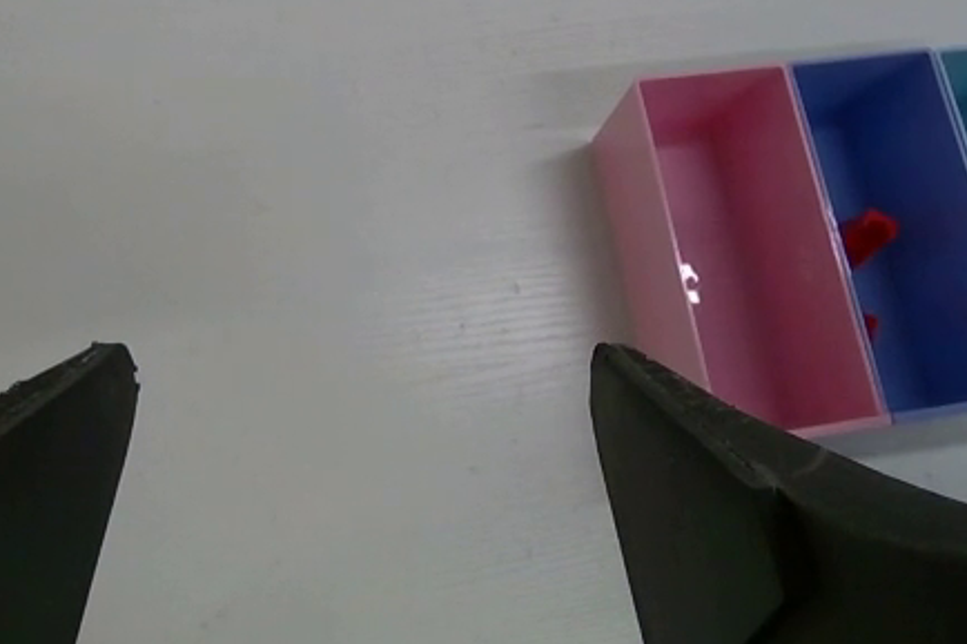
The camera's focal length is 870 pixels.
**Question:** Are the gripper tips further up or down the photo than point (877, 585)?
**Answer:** up

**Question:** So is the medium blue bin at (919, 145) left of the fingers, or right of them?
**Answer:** right

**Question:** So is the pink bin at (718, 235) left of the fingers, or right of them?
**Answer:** right

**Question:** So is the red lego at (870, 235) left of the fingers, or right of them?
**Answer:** right

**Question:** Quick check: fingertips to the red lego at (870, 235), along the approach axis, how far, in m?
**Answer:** 0.200 meters

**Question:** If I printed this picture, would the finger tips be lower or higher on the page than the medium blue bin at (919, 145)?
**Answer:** lower

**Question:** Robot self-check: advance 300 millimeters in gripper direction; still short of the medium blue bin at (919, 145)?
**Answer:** no

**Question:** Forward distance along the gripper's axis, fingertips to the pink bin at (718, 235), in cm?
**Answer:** 21.2 centimeters

